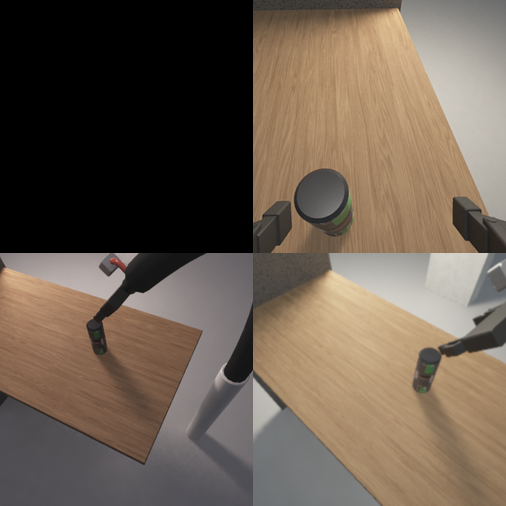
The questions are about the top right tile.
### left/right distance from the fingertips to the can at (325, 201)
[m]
Looks like 0.043 m to the left.

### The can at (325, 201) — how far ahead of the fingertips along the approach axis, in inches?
About 1.9 in.

